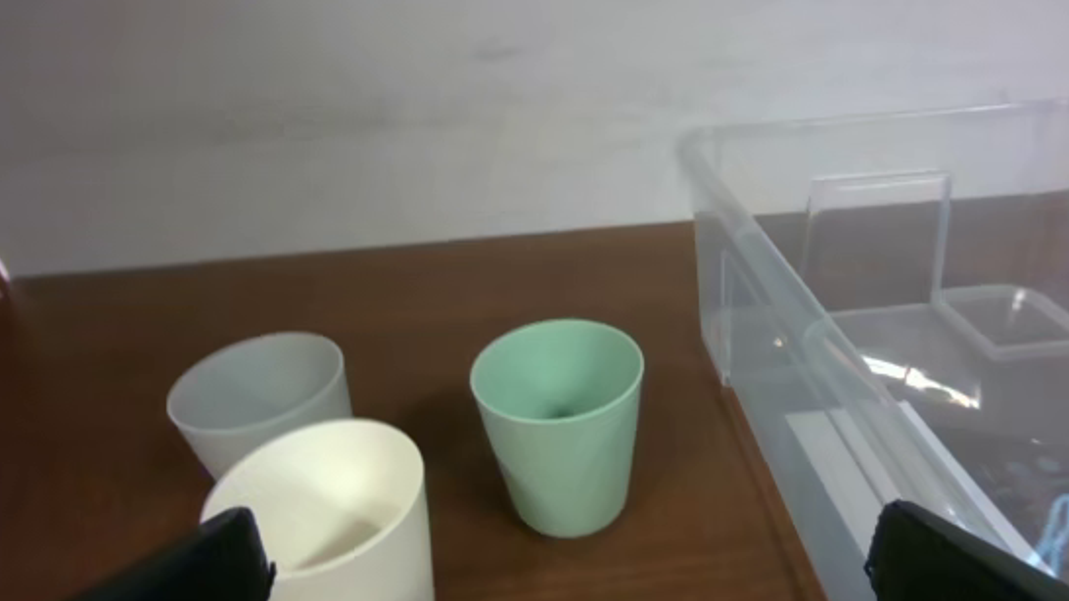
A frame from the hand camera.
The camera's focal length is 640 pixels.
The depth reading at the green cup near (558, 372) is 325 millimetres.
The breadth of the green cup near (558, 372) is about 65 millimetres.
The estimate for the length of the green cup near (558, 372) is 100 millimetres.
